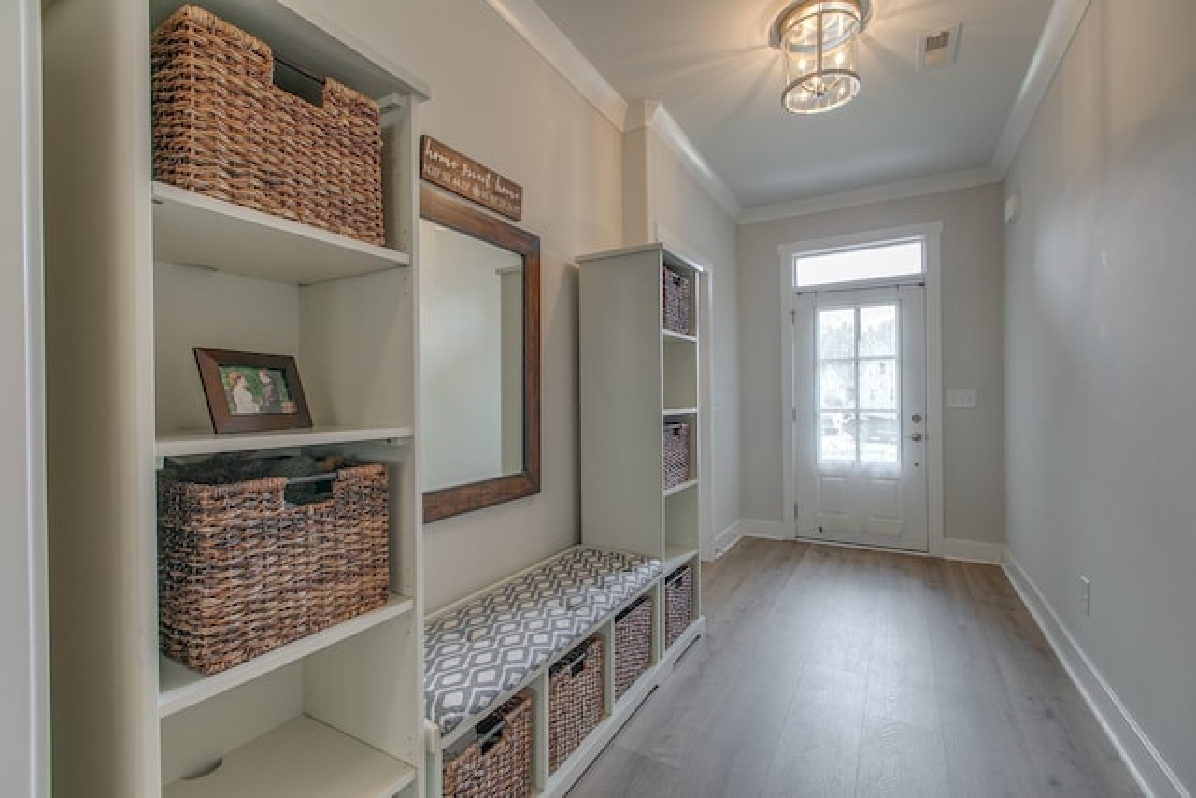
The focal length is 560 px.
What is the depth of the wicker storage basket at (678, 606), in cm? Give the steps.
Endpoints: (693, 565), (666, 647)
Real size ≈ 39.2 cm
Apparent size = √((693 − 666)² + (647 − 565)²) = 86 px
Distance = focal length × real size ÷ apparent size = 560 × 39.2 ÷ 86 = 255.3 cm
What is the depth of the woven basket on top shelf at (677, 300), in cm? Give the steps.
Endpoints: (678, 271), (678, 333)
Real size ≈ 28.4 cm
Apparent size = 333 − 271 = 62 px
Distance = focal length × real size ÷ apparent size = 560 × 28.4 ÷ 62 = 256.5 cm
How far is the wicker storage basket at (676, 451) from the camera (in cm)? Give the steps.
Endpoints: (676, 422), (676, 485)
Real size ≈ 29.1 cm
Apparent size = 485 − 422 = 63 px
Distance = focal length × real size ÷ apparent size = 560 × 29.1 ÷ 63 = 258.7 cm
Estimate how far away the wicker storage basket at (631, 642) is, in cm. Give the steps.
Endpoints: (648, 597), (615, 698)
Real size ≈ 40.6 cm
Apparent size = √((648 − 615)² + (698 − 597)²) = 106 px
Distance = focal length × real size ÷ apparent size = 560 × 40.6 ÷ 106 = 214.5 cm
